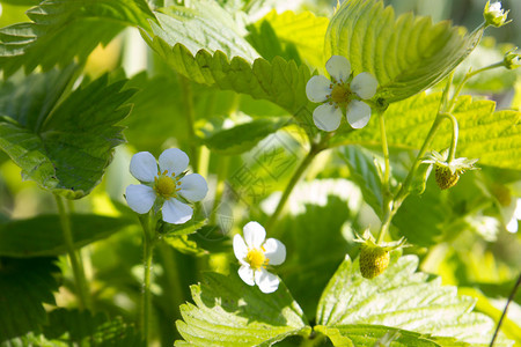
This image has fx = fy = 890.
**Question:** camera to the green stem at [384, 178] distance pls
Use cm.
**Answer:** 18.9

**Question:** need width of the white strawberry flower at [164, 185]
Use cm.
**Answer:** 1.6

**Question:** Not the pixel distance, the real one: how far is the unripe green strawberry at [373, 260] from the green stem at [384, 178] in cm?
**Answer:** 1.9

